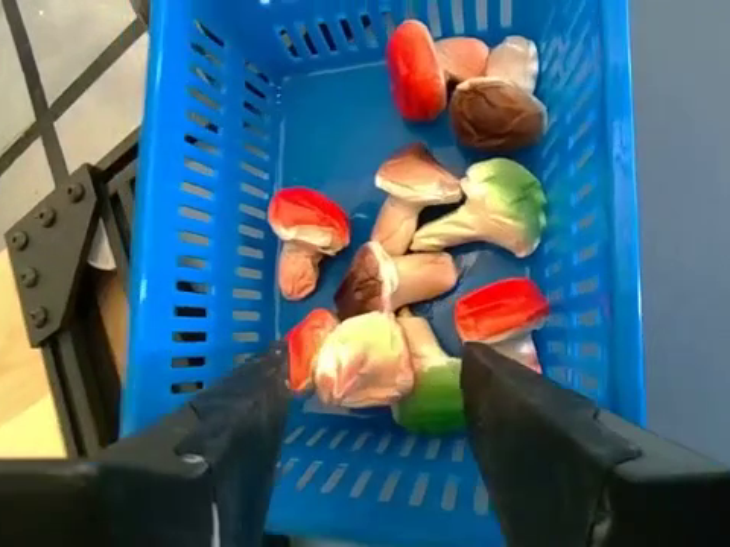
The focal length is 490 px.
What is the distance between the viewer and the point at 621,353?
0.10 m

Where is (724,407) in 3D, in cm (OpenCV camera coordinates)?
(9.3, 3.5, 13.1)

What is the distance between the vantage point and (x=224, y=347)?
150 mm

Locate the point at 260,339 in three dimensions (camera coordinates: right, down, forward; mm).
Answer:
(-36, 23, 166)

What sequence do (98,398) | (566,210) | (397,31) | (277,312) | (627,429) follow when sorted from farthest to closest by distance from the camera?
(98,398)
(277,312)
(397,31)
(566,210)
(627,429)

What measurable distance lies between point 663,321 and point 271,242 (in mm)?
122

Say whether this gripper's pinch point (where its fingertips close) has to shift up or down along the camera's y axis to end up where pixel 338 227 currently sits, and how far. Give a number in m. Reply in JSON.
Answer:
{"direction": "up", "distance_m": 0.035}

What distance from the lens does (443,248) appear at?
0.513ft

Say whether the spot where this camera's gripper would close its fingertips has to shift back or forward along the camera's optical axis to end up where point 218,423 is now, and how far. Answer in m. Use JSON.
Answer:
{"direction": "back", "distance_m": 0.044}

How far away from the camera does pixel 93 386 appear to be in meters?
0.20

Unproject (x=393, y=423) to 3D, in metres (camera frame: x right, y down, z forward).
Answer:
(0.009, 0.047, 0.155)

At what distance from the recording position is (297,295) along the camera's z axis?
0.16m

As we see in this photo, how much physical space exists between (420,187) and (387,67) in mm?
56

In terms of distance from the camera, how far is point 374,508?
112 millimetres

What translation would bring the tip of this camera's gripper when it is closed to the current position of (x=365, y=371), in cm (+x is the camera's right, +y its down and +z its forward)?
(-0.3, 0.6, 2.0)

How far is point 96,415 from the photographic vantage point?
196 millimetres

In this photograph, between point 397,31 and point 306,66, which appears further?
point 306,66

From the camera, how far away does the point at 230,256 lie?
0.15m

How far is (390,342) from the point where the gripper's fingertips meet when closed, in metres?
0.02

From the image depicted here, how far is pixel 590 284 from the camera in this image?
0.11 meters

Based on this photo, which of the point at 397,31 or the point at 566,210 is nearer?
the point at 566,210

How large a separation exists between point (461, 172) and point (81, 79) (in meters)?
1.81

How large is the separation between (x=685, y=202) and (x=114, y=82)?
1.71 meters

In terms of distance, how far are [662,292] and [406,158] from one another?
0.08 metres

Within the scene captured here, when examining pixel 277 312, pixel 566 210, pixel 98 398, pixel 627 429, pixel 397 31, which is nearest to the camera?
pixel 627 429

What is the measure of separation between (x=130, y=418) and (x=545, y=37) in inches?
6.14

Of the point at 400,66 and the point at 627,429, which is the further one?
the point at 400,66
